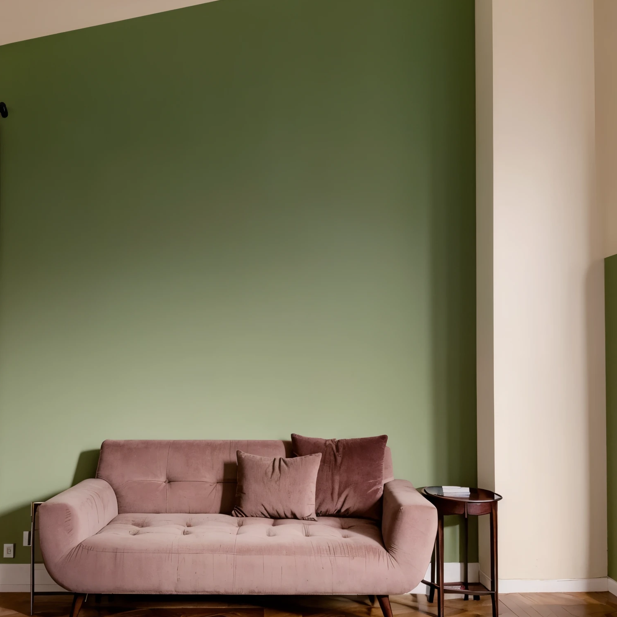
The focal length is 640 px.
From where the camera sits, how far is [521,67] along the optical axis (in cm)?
389

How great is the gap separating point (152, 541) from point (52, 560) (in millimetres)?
477

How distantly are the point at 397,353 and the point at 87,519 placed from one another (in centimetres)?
198

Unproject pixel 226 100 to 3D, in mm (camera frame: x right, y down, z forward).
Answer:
(-510, -1277, 4049)

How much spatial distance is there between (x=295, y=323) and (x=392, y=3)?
2080 millimetres

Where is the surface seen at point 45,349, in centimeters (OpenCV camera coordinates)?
(-160, 25, 386)

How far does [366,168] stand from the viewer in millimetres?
4034

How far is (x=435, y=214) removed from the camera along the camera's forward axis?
4.02 metres

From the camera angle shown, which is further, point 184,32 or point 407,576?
point 184,32

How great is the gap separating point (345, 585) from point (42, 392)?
2.13 m

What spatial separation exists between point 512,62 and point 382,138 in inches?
33.3

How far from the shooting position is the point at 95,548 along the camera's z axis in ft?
9.78

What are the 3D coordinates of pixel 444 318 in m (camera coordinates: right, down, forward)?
(0.83, 0.06, 3.95)

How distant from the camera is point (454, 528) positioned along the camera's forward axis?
377 centimetres

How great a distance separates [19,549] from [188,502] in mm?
1056

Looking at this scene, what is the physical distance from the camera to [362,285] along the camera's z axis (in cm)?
395

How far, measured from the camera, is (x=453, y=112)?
4.08 m

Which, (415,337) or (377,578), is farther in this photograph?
(415,337)

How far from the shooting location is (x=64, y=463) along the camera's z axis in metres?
3.78

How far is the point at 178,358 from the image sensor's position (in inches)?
153
